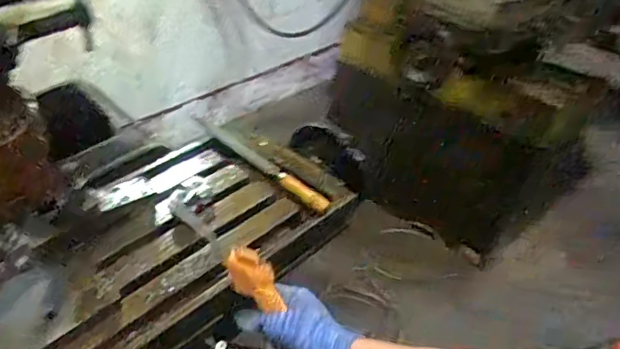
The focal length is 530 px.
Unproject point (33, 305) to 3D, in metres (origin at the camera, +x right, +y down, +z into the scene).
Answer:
(-0.283, 0.134, 0.503)

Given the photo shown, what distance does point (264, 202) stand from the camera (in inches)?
26.81

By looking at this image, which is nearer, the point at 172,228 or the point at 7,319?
the point at 7,319

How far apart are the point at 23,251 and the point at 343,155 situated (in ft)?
1.600

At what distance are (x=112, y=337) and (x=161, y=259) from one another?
4.36 inches

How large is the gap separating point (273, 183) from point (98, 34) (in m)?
1.334

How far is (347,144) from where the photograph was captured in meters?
0.837

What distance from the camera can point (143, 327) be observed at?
52.5 cm

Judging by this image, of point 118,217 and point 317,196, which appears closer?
point 118,217

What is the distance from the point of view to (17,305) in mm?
496

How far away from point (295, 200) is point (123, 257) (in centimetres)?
22.5

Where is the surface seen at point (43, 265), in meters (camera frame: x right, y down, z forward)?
(-0.287, 0.097, 0.533)

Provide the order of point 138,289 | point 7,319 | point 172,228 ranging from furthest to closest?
point 172,228
point 138,289
point 7,319

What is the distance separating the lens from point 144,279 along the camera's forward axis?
0.572 m

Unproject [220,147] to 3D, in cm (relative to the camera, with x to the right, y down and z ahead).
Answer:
(-13.3, -3.8, 76.5)

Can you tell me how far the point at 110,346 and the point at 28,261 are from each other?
12.8 centimetres

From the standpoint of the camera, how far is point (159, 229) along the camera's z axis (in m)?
0.620

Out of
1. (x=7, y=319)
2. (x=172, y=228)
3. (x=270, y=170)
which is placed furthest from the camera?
(x=270, y=170)

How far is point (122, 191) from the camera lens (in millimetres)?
628

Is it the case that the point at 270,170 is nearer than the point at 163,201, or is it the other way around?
the point at 163,201

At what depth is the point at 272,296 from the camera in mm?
525

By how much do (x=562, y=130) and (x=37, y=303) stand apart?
584 millimetres

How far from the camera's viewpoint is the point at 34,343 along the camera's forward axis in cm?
48.2
